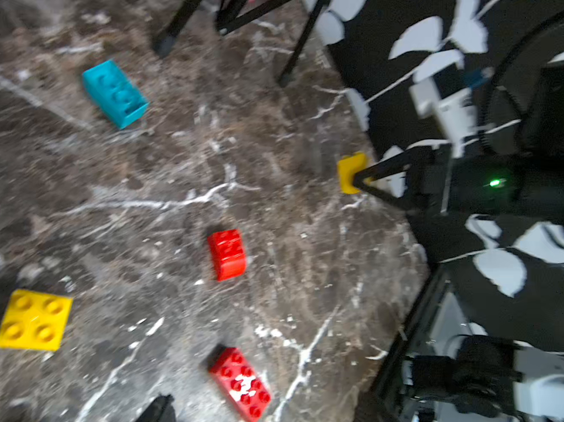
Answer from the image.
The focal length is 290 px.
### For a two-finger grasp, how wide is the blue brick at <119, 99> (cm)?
3.7

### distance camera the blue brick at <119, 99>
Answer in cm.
26.9

